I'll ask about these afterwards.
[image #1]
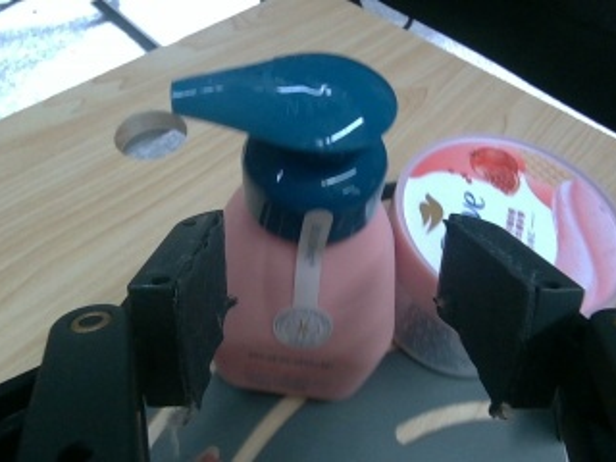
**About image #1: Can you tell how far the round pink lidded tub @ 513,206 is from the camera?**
17.5 centimetres

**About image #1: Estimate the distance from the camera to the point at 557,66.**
103.5 centimetres

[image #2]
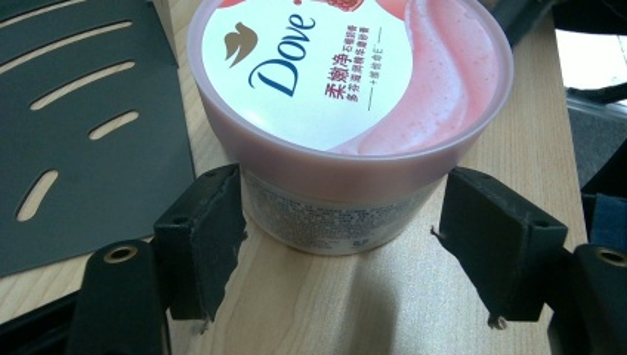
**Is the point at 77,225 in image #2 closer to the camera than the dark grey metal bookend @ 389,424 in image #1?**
yes

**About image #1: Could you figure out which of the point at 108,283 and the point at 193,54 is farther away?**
the point at 193,54

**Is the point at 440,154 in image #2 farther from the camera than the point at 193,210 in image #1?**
no

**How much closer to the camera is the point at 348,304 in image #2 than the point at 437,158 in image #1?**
6.6 centimetres

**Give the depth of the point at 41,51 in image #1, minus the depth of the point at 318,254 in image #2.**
117.6 centimetres

